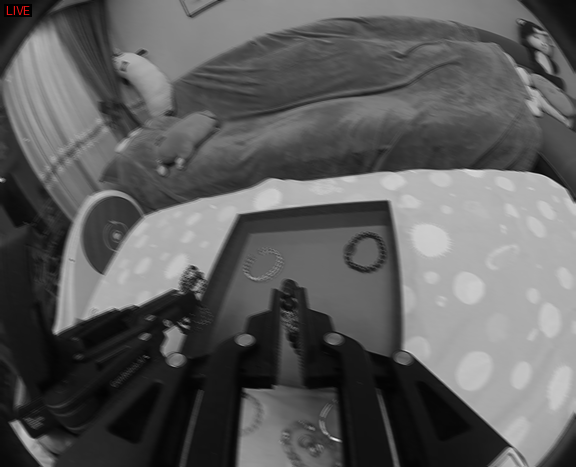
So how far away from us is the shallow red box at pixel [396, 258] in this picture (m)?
0.232 meters
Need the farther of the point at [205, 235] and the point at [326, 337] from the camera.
the point at [205, 235]
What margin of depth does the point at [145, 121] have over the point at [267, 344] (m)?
1.326 meters
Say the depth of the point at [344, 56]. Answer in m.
0.827 meters
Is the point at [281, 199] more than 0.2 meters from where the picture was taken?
yes
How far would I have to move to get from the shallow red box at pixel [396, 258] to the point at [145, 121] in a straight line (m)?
2.068 meters
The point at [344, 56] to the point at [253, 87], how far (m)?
0.532 meters
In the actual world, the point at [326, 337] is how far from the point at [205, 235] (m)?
0.416 meters
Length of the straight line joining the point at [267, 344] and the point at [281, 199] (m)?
0.386 meters
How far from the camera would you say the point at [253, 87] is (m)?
1.034 meters
